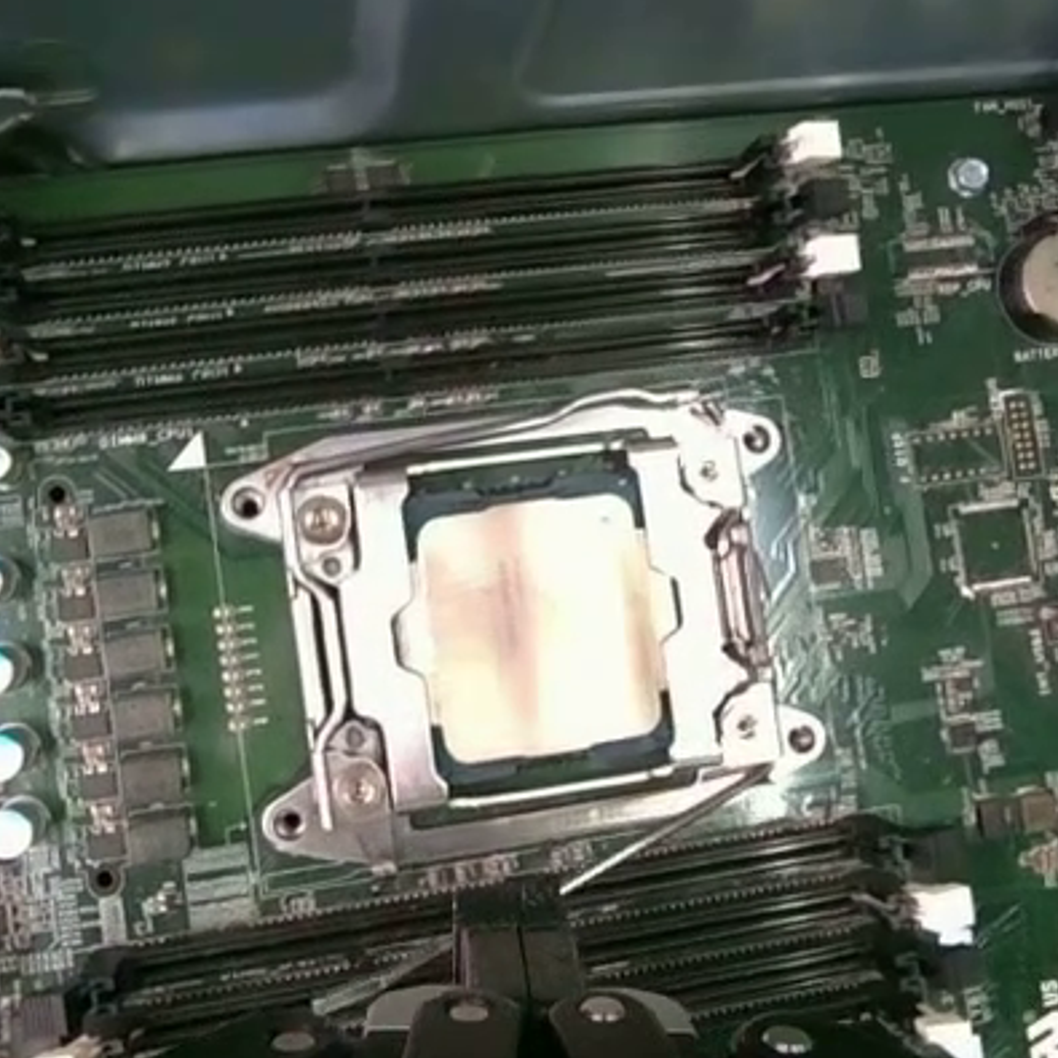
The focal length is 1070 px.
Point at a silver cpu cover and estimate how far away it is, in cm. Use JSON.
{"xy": [515, 628], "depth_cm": 18.3}
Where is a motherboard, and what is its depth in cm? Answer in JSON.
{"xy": [145, 582], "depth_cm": 17.7}
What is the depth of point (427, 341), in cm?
19.2
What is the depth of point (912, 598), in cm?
20.1
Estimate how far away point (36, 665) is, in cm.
18.1
